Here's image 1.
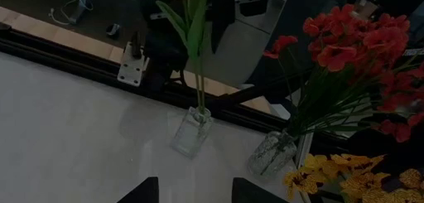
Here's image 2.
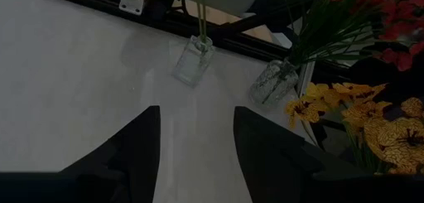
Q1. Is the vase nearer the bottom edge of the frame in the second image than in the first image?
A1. no

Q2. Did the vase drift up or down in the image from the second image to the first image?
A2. down

